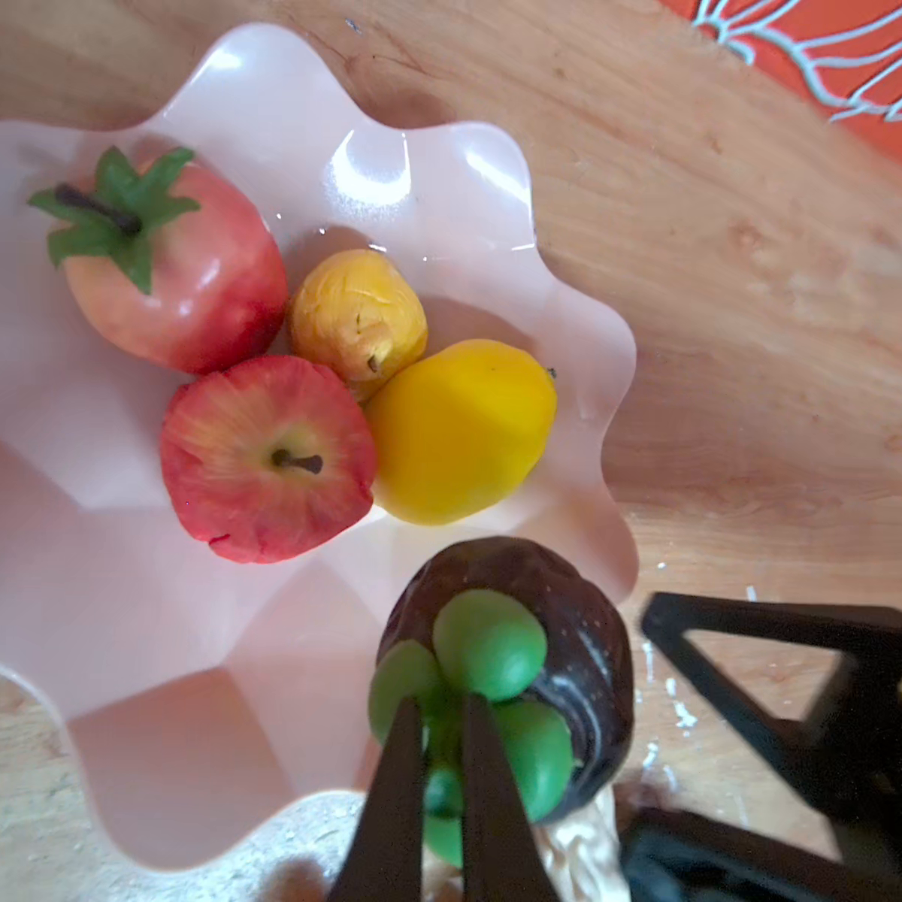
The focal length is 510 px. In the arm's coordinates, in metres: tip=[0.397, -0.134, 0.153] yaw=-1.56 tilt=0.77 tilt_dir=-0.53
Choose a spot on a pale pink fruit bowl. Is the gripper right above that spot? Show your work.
Pale pink fruit bowl: pixel (17, 547)
Where the gripper would land: (304, 623)
Gap right in the image ≈ -0.086 m
Gap up in the image ≈ 0.030 m
Image right, in the arm's axes = (cos(yaw), sin(yaw)) = (cos(-1.56), sin(-1.56)) = (0.011, -1.000)
Image up, in the arm's axes = (-sin(yaw), cos(yaw)) = (1.000, 0.011)
Move = gap right × image right + gap up × image up = -0.086 × (0.011, -1.000) + 0.030 × (1.000, 0.011) = (0.029, 0.086) m
New position = tip + move = (0.397, -0.134) + (0.029, 0.086) = (0.426, -0.048) m
Length of the move = √(0.029² + 0.086²) = 0.091 m
Lined up (within 0.02 m)? 0.091 ≥ 0.02, so no
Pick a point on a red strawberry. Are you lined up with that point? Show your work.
Red strawberry: pixel (189, 280)
Where the gripper would land: (304, 623)
Gap right in the image ≈ -0.048 m
Gap up in the image ≈ 0.100 m
Image right, in the arm's axes = (cos(yaw), sin(yaw)) = (cos(-1.56), sin(-1.56)) = (0.011, -1.000)
Image up, in the arm's axes = (-sin(yaw), cos(yaw)) = (1.000, 0.011)
Move = gap right × image right + gap up × image up = -0.048 × (0.011, -1.000) + 0.100 × (1.000, 0.011) = (0.099, 0.049) m
New position = tip + move = (0.397, -0.134) + (0.099, 0.049) = (0.496, -0.085) m
Length of the move = √(0.099² + 0.049²) = 0.110 m
Lined up (within 0.02 m)? 0.110 ≥ 0.02, so no
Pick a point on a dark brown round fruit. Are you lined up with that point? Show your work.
Dark brown round fruit: pixel (573, 624)
Where the gripper would land: (304, 623)
Gap right in the image ≈ 0.031 m
Gap up in the image ≈ 0.016 m
Image right, in the arm's axes = (cos(yaw), sin(yaw)) = (cos(-1.56), sin(-1.56)) = (0.011, -1.000)
Image up, in the arm's axes = (-sin(yaw), cos(yaw)) = (1.000, 0.011)
Move = gap right × image right + gap up × image up = 0.031 × (0.011, -1.000) + 0.016 × (1.000, 0.011) = (0.016, -0.031) m
New position = tip + move = (0.397, -0.134) + (0.016, -0.031) = (0.413, -0.165) m
Length of the move = √(0.016² + (-0.031)²) = 0.035 m
Lined up (within 0.02 m)? 0.035 ≥ 0.02, so no
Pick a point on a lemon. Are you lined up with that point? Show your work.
Lemon: pixel (457, 428)
Where the gripper would land: (304, 623)
Gap right in the image ≈ 0.044 m
Gap up in the image ≈ 0.068 m
Image right, in the arm's axes = (cos(yaw), sin(yaw)) = (cos(-1.56), sin(-1.56)) = (0.011, -1.000)
Image up, in the arm's axes = (-sin(yaw), cos(yaw)) = (1.000, 0.011)
Move = gap right × image right + gap up × image up = 0.044 × (0.011, -1.000) + 0.068 × (1.000, 0.011) = (0.068, -0.043) m
New position = tip + move = (0.397, -0.134) + (0.068, -0.043) = (0.465, -0.177) m
Length of the move = √(0.068² + (-0.043)²) = 0.080 m
Lined up (within 0.02 m)? 0.080 ≥ 0.02, so no
